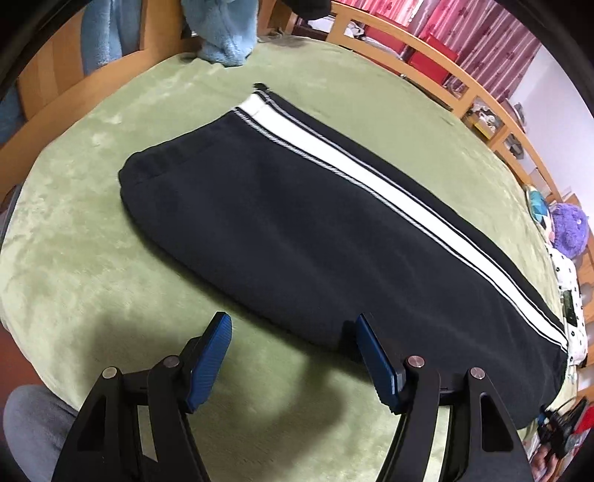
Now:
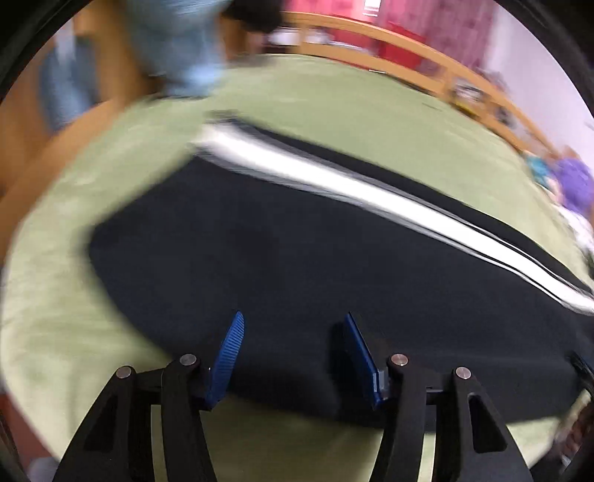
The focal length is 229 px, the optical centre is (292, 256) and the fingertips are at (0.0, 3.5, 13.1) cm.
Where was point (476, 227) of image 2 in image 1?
[464, 236]
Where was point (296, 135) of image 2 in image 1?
[316, 118]
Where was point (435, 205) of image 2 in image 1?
[430, 208]
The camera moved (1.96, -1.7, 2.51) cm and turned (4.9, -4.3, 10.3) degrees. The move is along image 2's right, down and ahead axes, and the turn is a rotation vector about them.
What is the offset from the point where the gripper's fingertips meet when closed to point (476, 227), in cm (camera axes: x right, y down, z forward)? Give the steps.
Same point in image 1: (464, 236)
Lens distortion: too large to triangulate
Depth ≈ 19.8 cm
Right of the camera ≈ 21.2 cm
Down from the camera ≈ -3.3 cm
Offset = (right, down, depth) − fingertips = (21.2, -3.3, 19.8) − (0.0, 3.5, 13.1) = (21.2, -6.8, 6.7) cm
Would the fingertips close on that exact spot? no
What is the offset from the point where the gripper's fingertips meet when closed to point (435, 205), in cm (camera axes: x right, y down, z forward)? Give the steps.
Same point in image 1: (430, 208)
Lens distortion: too large to triangulate
Depth ≈ 20.6 cm
Right of the camera ≈ 15.3 cm
Down from the camera ≈ -5.4 cm
Offset = (right, down, depth) − fingertips = (15.3, -5.4, 20.6) − (0.0, 3.5, 13.1) = (15.3, -8.9, 7.5) cm
Would the fingertips close on that exact spot? no
